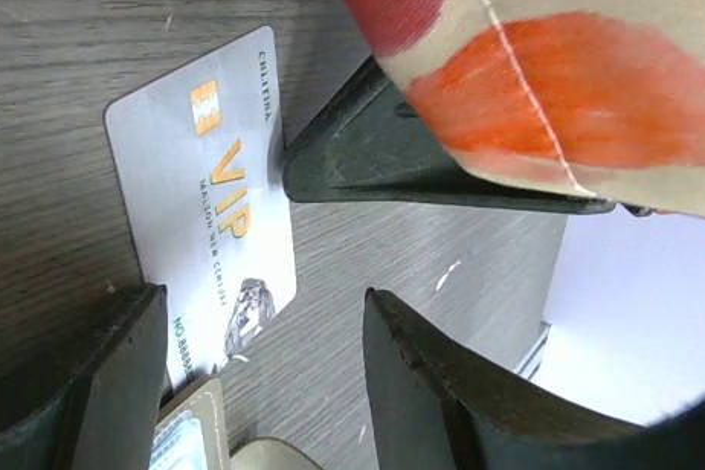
(1) The white VIP card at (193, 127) closer than 2 centimeters to the fingertips?
Solution: No.
